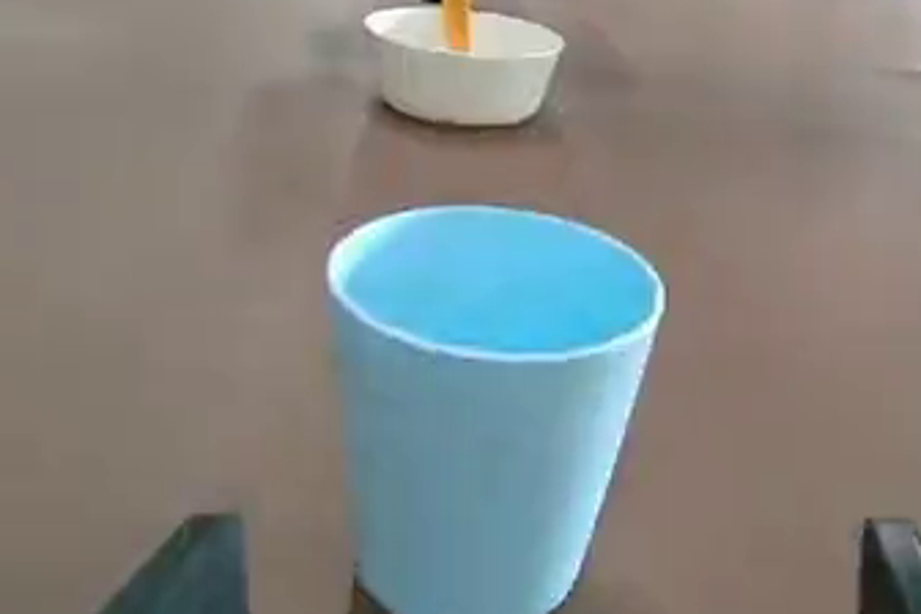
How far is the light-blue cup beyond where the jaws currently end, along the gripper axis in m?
0.067
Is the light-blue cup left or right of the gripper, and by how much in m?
left: 0.027
